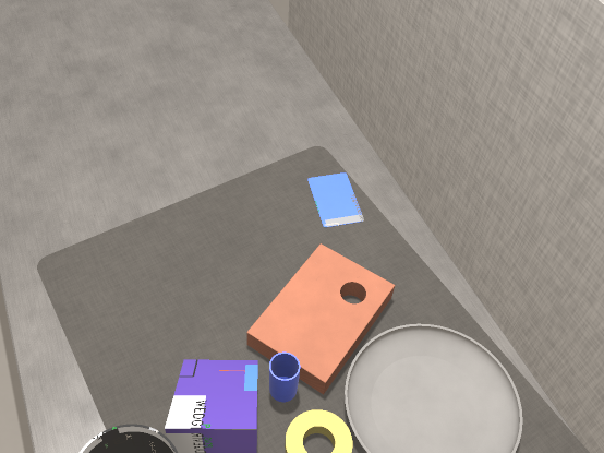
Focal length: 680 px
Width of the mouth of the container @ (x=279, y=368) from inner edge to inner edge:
28 millimetres
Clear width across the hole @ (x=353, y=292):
30 millimetres
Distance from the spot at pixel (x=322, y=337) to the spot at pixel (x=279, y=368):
57 millimetres
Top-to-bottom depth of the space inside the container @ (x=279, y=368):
50 millimetres
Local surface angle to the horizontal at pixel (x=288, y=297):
0°
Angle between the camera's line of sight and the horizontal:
52°
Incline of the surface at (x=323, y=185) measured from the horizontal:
0°
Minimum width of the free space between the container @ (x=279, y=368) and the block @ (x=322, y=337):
4 millimetres
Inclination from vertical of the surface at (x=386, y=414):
90°
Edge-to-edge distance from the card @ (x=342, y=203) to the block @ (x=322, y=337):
47 millimetres
